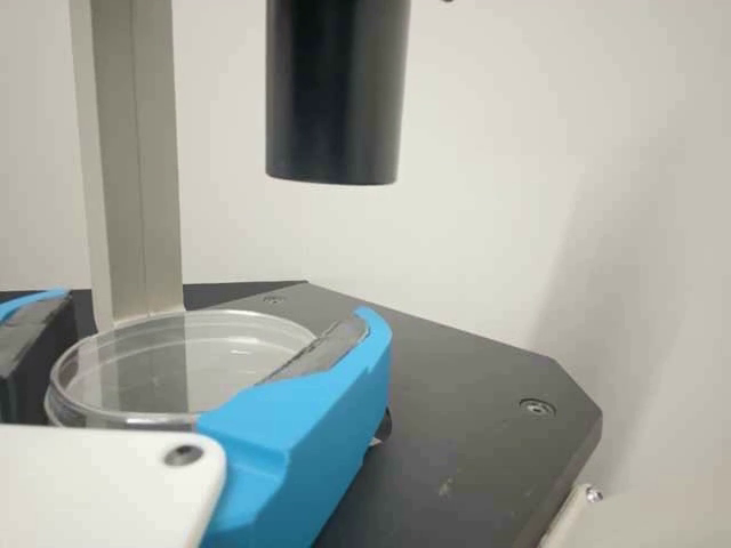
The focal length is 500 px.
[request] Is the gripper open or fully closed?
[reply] The gripper is not fully closed, as its blue-edged fingers are apart with a clear round dish between them.
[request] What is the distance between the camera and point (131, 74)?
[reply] I'd say 219 mm.
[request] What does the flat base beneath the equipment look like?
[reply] The base is a dark, flat plate with angled corners and visible screws, set in front of a pale wall.
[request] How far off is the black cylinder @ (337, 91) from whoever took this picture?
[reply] 139 mm, roughly.
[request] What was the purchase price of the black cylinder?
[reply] The photo cannot show that.
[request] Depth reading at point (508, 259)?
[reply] Its depth is about 344 mm.
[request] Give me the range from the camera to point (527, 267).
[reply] I'd estimate 336 mm.
